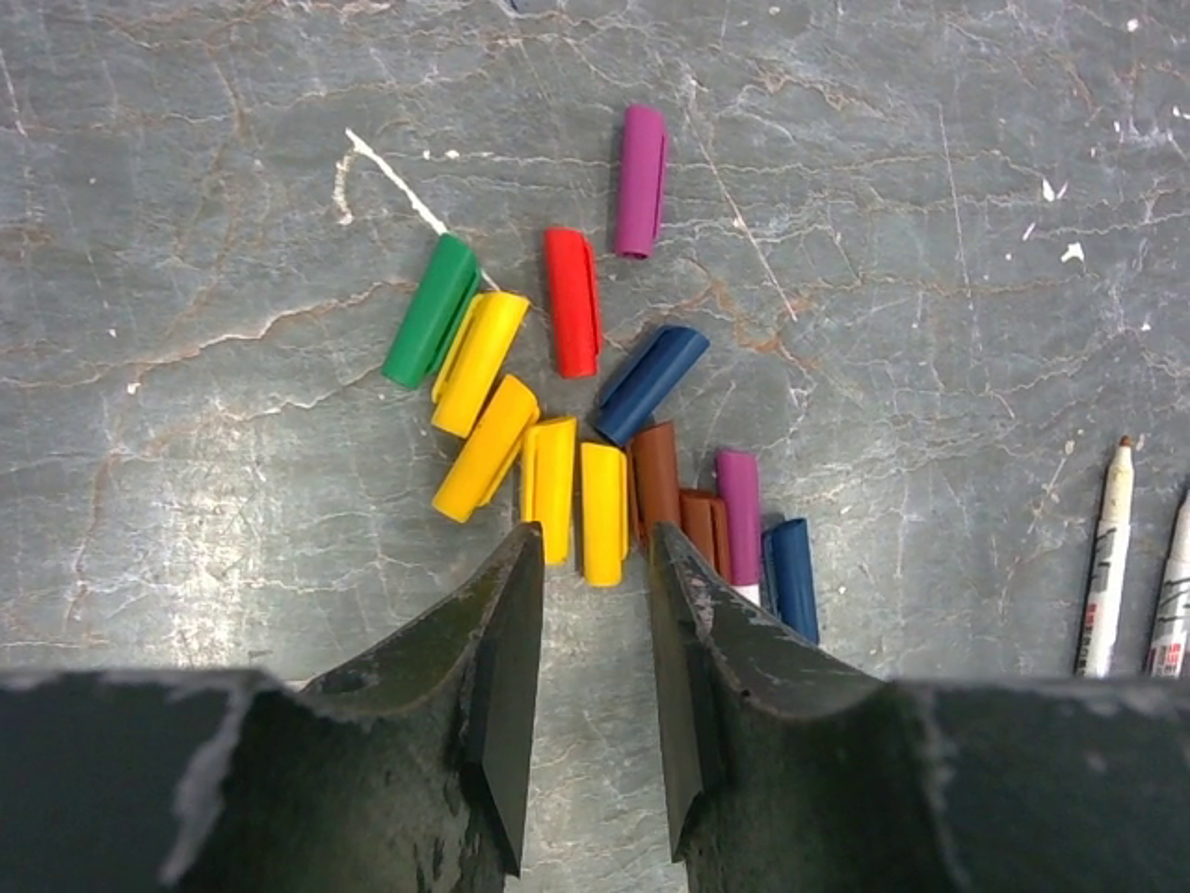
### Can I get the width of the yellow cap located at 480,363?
0.015 metres

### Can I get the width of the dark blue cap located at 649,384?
0.014 metres

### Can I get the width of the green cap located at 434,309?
0.014 metres

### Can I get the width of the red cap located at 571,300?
0.016 metres

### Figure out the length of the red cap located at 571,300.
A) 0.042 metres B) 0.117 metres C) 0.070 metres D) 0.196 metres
A) 0.042 metres

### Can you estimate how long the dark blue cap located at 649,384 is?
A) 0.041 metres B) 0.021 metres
A) 0.041 metres

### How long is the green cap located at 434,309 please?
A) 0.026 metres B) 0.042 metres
B) 0.042 metres

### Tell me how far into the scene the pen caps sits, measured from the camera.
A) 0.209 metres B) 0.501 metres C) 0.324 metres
A) 0.209 metres

